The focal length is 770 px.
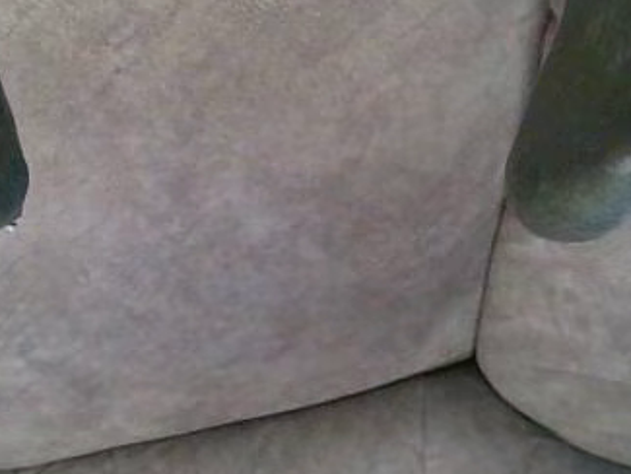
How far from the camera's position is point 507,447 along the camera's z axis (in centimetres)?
65.2

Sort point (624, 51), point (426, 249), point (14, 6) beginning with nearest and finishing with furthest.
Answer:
point (624, 51) → point (14, 6) → point (426, 249)

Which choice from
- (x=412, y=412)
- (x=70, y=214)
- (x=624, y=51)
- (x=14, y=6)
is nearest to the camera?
(x=624, y=51)

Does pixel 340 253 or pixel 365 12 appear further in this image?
pixel 340 253

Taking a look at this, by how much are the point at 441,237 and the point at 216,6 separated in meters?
0.238

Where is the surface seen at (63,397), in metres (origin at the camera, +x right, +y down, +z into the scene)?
(-0.198, 0.126, 0.584)

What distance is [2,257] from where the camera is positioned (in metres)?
0.447

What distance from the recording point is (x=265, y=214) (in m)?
0.464

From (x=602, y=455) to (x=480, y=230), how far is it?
0.247 m

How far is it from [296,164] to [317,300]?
13.4 cm

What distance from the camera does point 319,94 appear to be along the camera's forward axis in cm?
41.3

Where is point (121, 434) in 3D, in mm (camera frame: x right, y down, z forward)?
(-171, 174, 658)

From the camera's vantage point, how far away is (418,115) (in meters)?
0.440

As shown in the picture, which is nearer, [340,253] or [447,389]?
[340,253]

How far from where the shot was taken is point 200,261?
1.580ft

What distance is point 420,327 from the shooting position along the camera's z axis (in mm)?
624

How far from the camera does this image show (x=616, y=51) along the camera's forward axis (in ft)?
0.247

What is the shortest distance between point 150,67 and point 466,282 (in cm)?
31.4

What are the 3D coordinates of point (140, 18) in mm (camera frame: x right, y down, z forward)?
(-85, -106, 368)

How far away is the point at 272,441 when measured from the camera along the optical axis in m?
0.672

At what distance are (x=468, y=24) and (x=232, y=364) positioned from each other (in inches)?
12.30

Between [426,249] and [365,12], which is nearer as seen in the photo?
[365,12]

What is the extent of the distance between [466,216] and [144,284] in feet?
0.720
